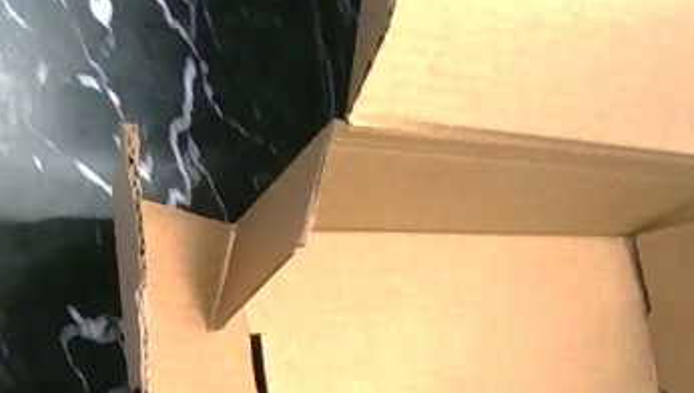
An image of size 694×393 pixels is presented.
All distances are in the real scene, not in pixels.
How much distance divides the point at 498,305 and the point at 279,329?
0.086 meters

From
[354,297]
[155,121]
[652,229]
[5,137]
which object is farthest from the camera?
[652,229]

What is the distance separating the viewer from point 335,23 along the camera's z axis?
26.8 centimetres

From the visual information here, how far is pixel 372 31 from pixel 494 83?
34mm

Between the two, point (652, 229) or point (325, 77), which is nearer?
point (325, 77)

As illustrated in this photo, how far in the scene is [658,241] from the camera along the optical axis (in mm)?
328

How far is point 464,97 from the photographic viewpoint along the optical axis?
0.213 m

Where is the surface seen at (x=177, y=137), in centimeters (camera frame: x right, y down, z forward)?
(-4.5, -1.6, 23.1)

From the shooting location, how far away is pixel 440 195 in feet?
0.803

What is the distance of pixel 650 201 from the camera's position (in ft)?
0.967

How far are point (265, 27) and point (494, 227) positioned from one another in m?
0.093

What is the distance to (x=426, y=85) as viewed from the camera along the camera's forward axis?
0.206 m

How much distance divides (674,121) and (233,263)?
123 millimetres

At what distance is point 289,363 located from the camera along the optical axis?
0.232m

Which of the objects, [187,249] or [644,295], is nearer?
[187,249]

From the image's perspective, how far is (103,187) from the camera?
21.6cm

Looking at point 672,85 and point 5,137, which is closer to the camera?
point 5,137

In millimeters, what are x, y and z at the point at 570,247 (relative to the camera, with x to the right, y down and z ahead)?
(73, 18, 312)

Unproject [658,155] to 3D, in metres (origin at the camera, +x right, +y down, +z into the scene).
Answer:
(0.081, -0.010, 0.256)

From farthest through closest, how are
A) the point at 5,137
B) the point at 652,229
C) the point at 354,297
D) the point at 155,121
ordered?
the point at 652,229
the point at 354,297
the point at 155,121
the point at 5,137

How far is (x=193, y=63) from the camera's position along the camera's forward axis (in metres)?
0.235

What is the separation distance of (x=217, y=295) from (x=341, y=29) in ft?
0.319

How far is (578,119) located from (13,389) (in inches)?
6.07
